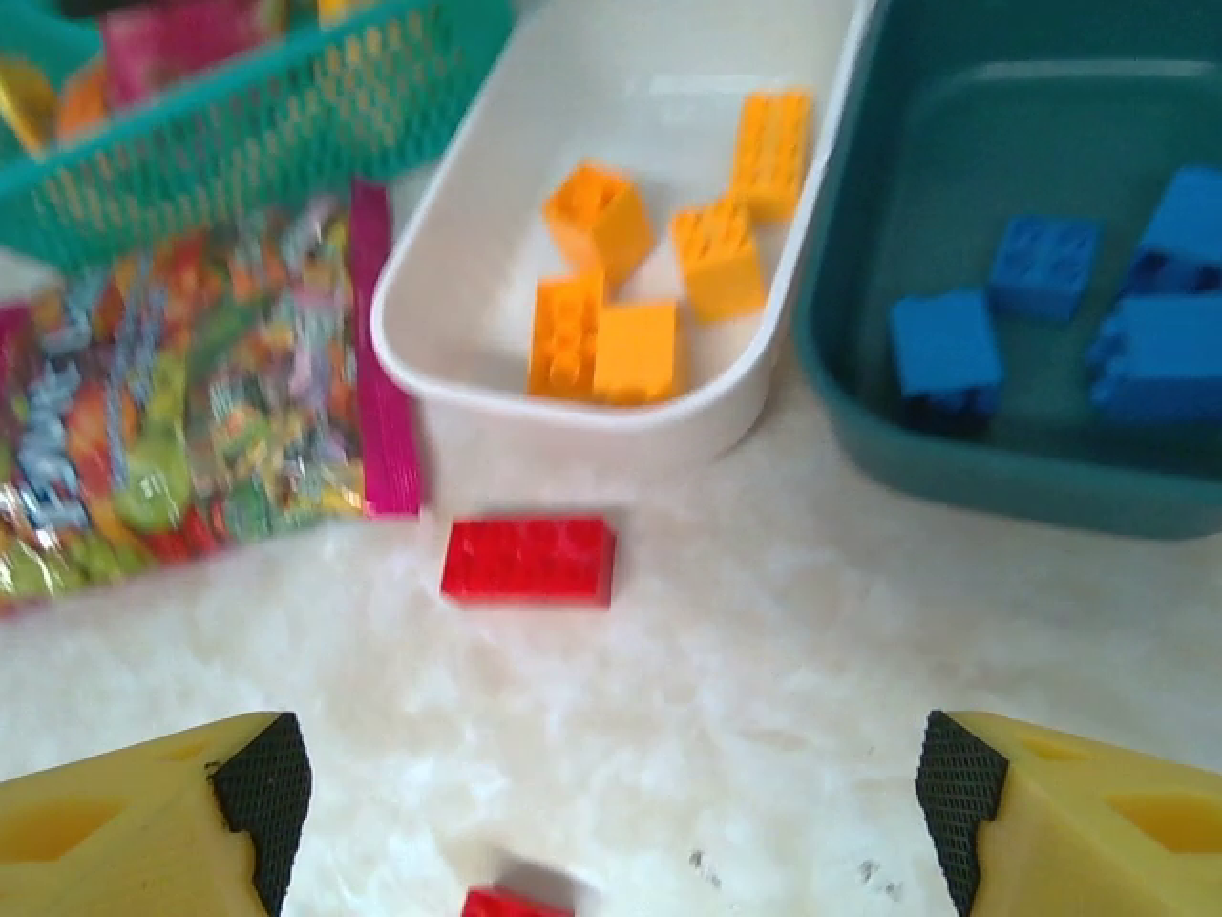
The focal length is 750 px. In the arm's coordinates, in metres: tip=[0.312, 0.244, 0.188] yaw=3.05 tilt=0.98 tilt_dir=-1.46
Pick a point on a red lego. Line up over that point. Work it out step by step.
Red lego: pixel (516, 558)
Going straight down, the gripper lands at: (768, 826)
Offset right in the image ≈ -0.083 m
Offset up in the image ≈ 0.093 m
Image right, in the arm's axes = (cos(yaw), sin(yaw)) = (cos(3.05), sin(3.05)) = (-0.996, 0.091)
Image up, in the arm's axes = (-sin(yaw), cos(yaw)) = (-0.091, -0.996)
Move = offset right × image right + offset up × image up = -0.083 × (-0.996, 0.091) + 0.093 × (-0.091, -0.996) = (0.074, -0.100) m
Goal = tip + move = (0.312, 0.244) + (0.074, -0.100) = (0.386, 0.144) m
Length of the move = √(0.074² + (-0.100)²) = 0.124 m
Lined up to begin with (within 0.02 m)? 0.124 ≥ 0.02, so no
